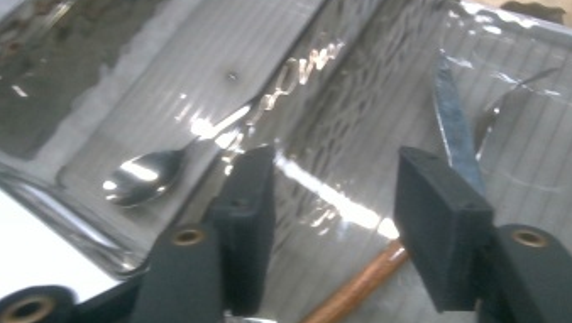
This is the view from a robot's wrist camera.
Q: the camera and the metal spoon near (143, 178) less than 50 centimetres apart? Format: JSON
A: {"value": true}
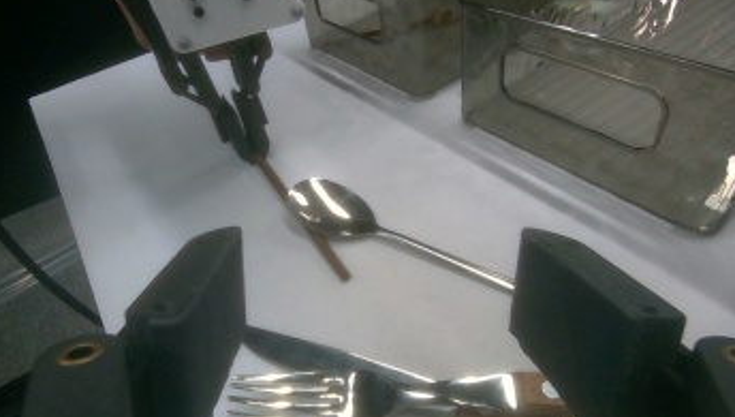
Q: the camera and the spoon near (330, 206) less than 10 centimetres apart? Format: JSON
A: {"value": false}
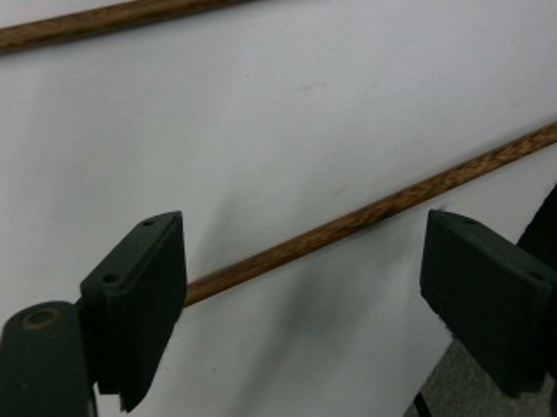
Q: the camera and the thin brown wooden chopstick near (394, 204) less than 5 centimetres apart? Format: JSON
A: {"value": false}
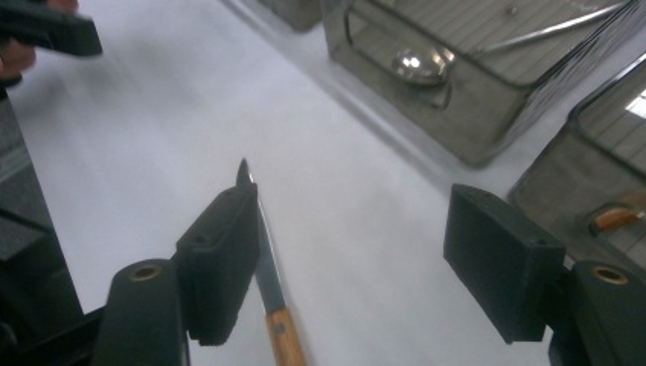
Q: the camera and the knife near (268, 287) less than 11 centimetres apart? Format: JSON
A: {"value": false}
